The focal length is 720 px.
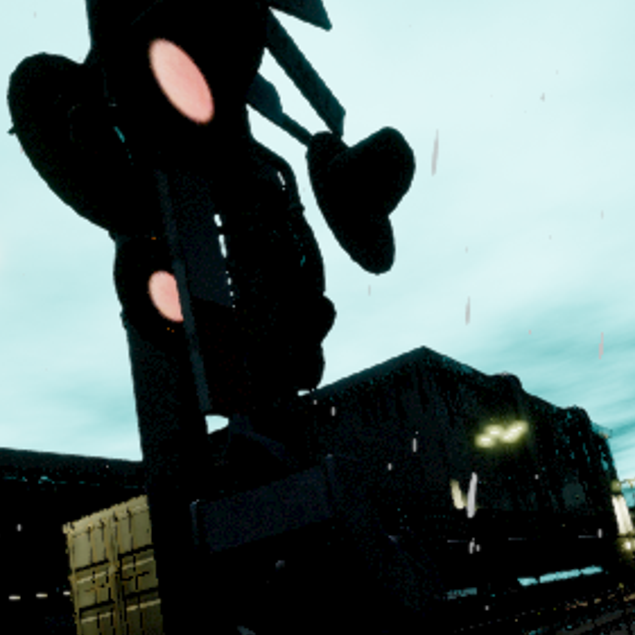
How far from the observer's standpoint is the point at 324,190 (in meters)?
3.66

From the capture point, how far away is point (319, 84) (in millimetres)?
4396

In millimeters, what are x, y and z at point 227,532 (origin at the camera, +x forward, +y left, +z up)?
(2818, 358, -875)

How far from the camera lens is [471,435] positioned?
45.0 metres

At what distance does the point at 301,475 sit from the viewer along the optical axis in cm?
267

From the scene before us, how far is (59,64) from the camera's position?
3.24 m

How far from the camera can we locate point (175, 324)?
13.5 feet

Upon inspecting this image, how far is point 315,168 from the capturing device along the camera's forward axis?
367 cm

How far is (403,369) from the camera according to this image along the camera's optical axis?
4194 cm

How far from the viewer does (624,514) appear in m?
68.9
